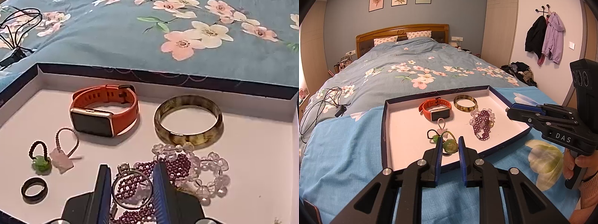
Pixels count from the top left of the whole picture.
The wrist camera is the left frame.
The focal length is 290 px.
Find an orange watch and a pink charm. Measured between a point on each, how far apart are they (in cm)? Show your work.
Orange watch: at (105, 113), depth ≈ 24.9 cm
Pink charm: at (61, 157), depth ≈ 23.8 cm
Gap across the image ≈ 5.3 cm
Depth gap = 24.9 - 23.8 = 1.1 cm
Distance = √(gap across the image² + depth gap²) = √(5.3² + 1.1²) = 5.4 cm
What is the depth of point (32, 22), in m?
0.948
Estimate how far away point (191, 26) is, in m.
0.558
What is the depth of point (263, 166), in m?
0.206
